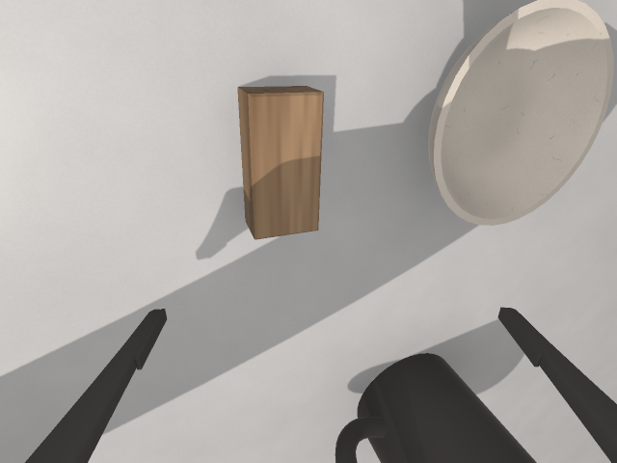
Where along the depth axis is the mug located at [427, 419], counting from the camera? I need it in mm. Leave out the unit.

187

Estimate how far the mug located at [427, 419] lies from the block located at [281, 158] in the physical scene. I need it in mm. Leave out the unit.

150

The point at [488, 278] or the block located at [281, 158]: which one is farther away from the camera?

point at [488, 278]

